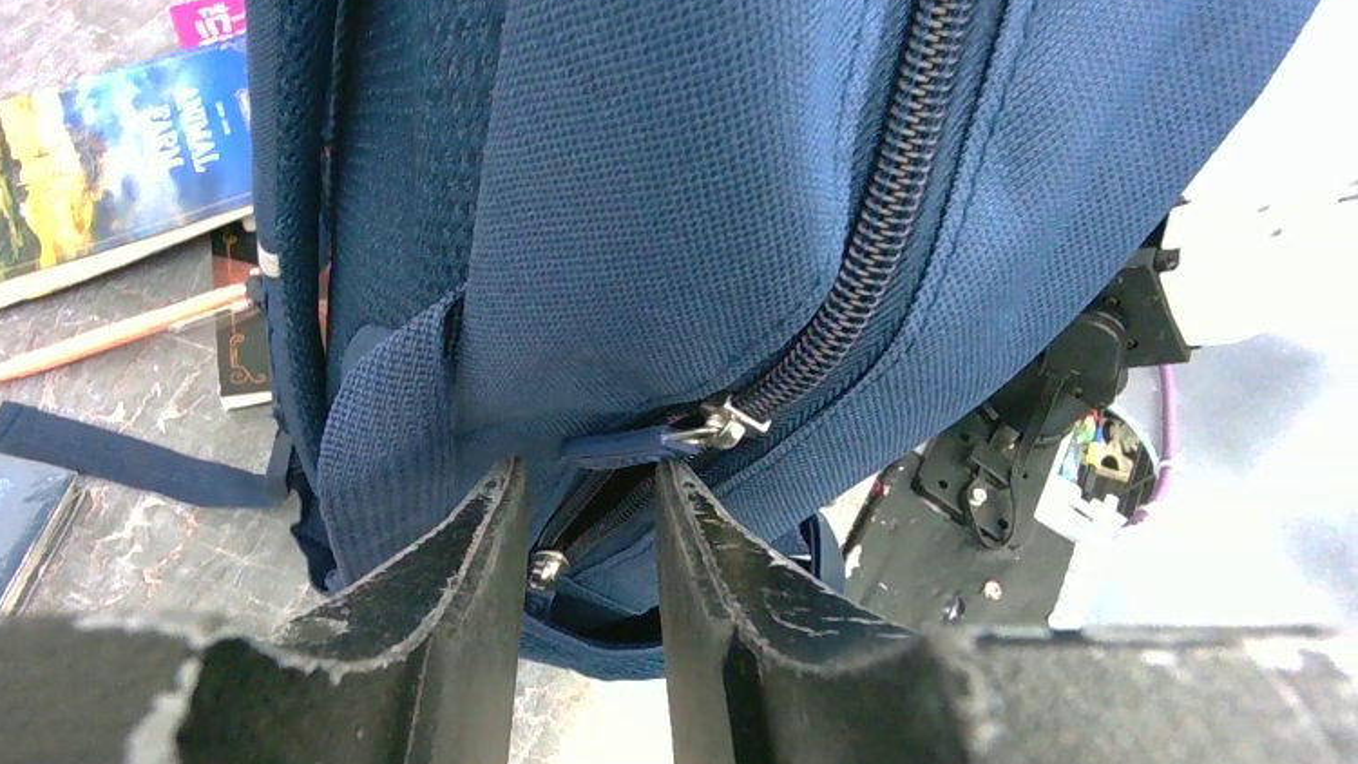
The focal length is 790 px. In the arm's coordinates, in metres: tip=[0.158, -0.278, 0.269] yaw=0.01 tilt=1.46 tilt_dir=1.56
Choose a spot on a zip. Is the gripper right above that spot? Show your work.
Zip: at (732, 419)
Where the gripper would land: (592, 478)
Error right in the image ≈ 0.020 m
Error up in the image ≈ 0.000 m
Image right, in the arm's axes = (cos(yaw), sin(yaw)) = (cos(0.01), sin(0.01)) = (1.000, 0.010)
Image up, in the arm's axes = (-sin(yaw), cos(yaw)) = (-0.010, 1.000)
Move = error right × image right + error up × image up = 0.020 × (1.000, 0.010) + 0.000 × (-0.010, 1.000) = (0.020, 0.000) m
Target = tip + move = (0.158, -0.278) + (0.020, 0.000) = (0.178, -0.278) m
Length of the move = √(0.020² + 0.000²) = 0.02000 m
Lined up (within 0.02 m)? 0.02000 ≥ 0.02, so no
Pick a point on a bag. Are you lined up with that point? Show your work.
Bag: at (716, 189)
Where the gripper would land: (592, 478)
Error right in the image ≈ 0.008 m
Error up in the image ≈ 0.015 m
Image right, in the arm's axes = (cos(yaw), sin(yaw)) = (cos(0.01), sin(0.01)) = (1.000, 0.010)
Image up, in the arm's axes = (-sin(yaw), cos(yaw)) = (-0.010, 1.000)
Move = error right × image right + error up × image up = 0.008 × (1.000, 0.010) + 0.015 × (-0.010, 1.000) = (0.008, 0.015) m
Target = tip + move = (0.158, -0.278) + (0.008, 0.015) = (0.166, -0.263) m
Length of the move = √(0.008² + 0.015²) = 0.017 m
Lined up (within 0.02 m)? 0.017 < 0.02, so yes
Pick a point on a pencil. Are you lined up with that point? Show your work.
Pencil: at (225, 297)
Where the gripper would land: (592, 478)
Error right in the image ≈ -0.170 m
Error up in the image ≈ 0.210 m
Image right, in the arm's axes = (cos(yaw), sin(yaw)) = (cos(0.01), sin(0.01)) = (1.000, 0.010)
Image up, in the arm's axes = (-sin(yaw), cos(yaw)) = (-0.010, 1.000)
Move = error right × image right + error up × image up = -0.170 × (1.000, 0.010) + 0.210 × (-0.010, 1.000) = (-0.172, 0.208) m
Target = tip + move = (0.158, -0.278) + (-0.172, 0.208) = (-0.014, -0.070) m
Length of the move = √((-0.172)² + 0.208²) = 0.270 m
Lined up (within 0.02 m)? 0.270 ≥ 0.02, so no
